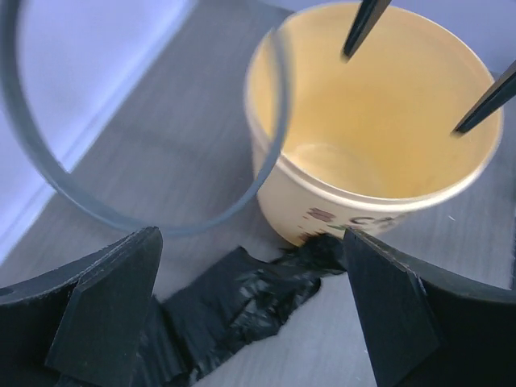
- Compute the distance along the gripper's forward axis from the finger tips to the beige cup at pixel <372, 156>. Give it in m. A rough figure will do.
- Roughly 0.30 m ahead of the tips.
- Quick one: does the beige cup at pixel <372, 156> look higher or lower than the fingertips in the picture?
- In the picture, the beige cup at pixel <372, 156> appears higher than the fingertips.
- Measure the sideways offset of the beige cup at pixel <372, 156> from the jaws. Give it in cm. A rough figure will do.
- About 19 cm right.
